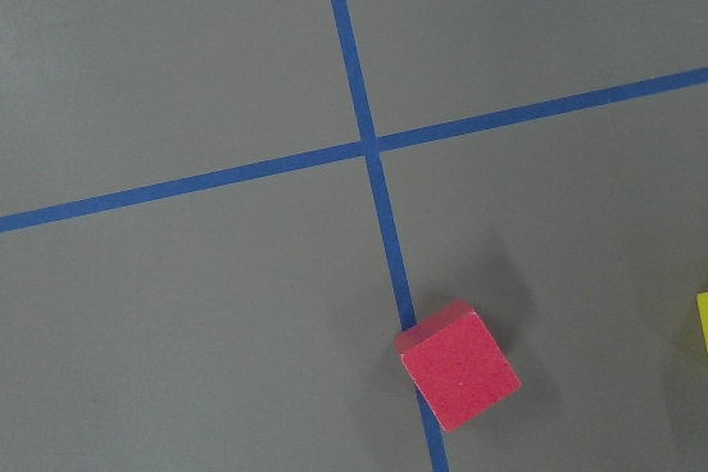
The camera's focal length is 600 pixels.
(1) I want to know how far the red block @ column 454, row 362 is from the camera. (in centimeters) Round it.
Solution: 34 cm
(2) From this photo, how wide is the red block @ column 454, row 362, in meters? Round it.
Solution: 0.05 m
